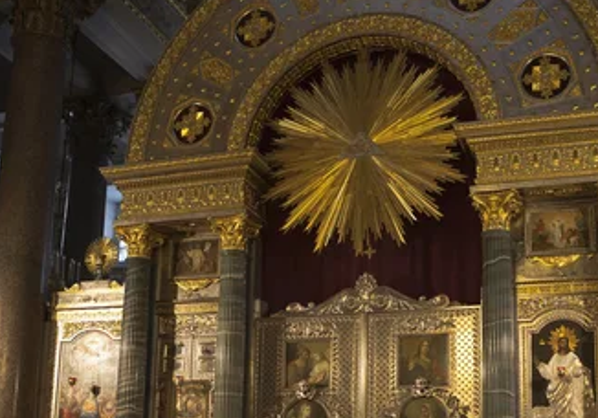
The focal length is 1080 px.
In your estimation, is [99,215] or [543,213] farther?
[99,215]

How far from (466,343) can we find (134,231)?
443 cm

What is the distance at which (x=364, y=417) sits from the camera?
1269 centimetres

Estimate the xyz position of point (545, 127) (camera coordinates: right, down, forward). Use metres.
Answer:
(2.78, -0.92, 11.98)

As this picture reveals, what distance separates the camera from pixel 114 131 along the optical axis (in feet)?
69.9

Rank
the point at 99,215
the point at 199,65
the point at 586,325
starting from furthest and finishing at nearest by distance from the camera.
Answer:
the point at 99,215 → the point at 199,65 → the point at 586,325

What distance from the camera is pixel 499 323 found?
11.8 metres

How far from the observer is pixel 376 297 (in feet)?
42.7

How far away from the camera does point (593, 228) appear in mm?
12148

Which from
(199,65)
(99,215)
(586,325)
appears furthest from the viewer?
(99,215)

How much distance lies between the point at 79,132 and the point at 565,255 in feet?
37.8

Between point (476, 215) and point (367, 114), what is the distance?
1811 millimetres

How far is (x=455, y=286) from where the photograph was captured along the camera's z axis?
12.9m

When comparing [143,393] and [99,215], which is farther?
[99,215]

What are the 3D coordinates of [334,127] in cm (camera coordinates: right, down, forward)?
(44, -101, 1331)

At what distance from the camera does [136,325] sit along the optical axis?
531 inches

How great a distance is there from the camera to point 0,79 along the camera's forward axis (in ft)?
74.4

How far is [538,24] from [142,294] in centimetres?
588

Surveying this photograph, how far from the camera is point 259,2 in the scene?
13984 millimetres

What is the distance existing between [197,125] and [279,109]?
1.08 meters

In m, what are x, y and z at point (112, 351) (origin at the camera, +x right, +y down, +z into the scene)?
(-2.43, 1.86, 14.31)

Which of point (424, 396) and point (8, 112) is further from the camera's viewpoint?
point (8, 112)

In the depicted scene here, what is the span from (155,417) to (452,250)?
421 cm
